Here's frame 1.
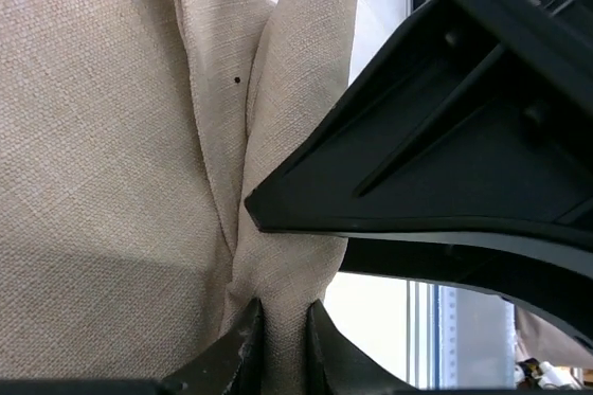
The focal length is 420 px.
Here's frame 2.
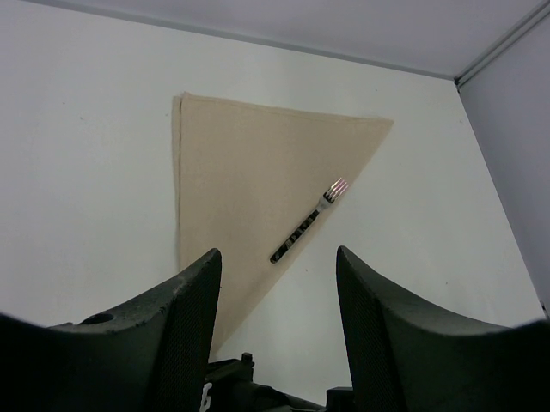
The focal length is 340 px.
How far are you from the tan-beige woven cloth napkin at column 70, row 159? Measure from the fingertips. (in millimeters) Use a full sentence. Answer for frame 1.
The tan-beige woven cloth napkin at column 70, row 159 lies roughly 82 mm from the fingertips.

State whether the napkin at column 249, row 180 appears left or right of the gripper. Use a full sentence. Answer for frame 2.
To reach the napkin at column 249, row 180, the hand has to go left.

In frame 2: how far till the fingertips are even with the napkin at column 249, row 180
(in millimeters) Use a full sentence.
Looking down the gripper's axis, the fingertips are behind the napkin at column 249, row 180 by 333 mm.

